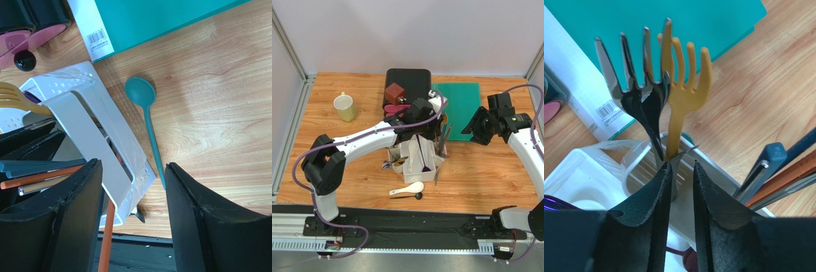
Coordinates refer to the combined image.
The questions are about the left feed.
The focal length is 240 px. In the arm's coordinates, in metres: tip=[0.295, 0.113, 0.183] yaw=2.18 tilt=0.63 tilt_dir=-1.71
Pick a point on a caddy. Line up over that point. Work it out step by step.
Caddy: at (82, 130)
Spot straight below the gripper: (203, 90)
Error right in the picture ≈ -0.081 m
Error up in the picture ≈ -0.017 m
Picture right, in the arm's axes = (cos(yaw), sin(yaw)) = (cos(2.18), sin(2.18)) = (-0.572, 0.820)
Picture up, in the arm's axes = (-sin(yaw), cos(yaw)) = (-0.820, -0.572)
Move = error right × picture right + error up × picture up = -0.081 × (-0.572, 0.820) + (-0.017) × (-0.820, -0.572) = (0.060, -0.057) m
New position = tip + move = (0.295, 0.113) + (0.060, -0.057) = (0.355, 0.056) m
Distance to move = √(0.060² + (-0.057)²) = 0.083 m
Already lined up (within 0.02 m)? 0.083 ≥ 0.02, so no
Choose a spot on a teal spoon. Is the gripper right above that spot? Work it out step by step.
Teal spoon: at (147, 122)
Spot straight below the gripper: (203, 90)
Error right in the picture ≈ -0.069 m
Error up in the picture ≈ -0.052 m
Picture right, in the arm's axes = (cos(yaw), sin(yaw)) = (cos(2.18), sin(2.18)) = (-0.572, 0.820)
Picture up, in the arm's axes = (-sin(yaw), cos(yaw)) = (-0.820, -0.572)
Move = error right × picture right + error up × picture up = -0.069 × (-0.572, 0.820) + (-0.052) × (-0.820, -0.572) = (0.082, -0.027) m
New position = tip + move = (0.295, 0.113) + (0.082, -0.027) = (0.377, 0.086) m
Distance to move = √(0.082² + (-0.027)²) = 0.086 m
Lined up (within 0.02 m)? 0.086 ≥ 0.02, so no
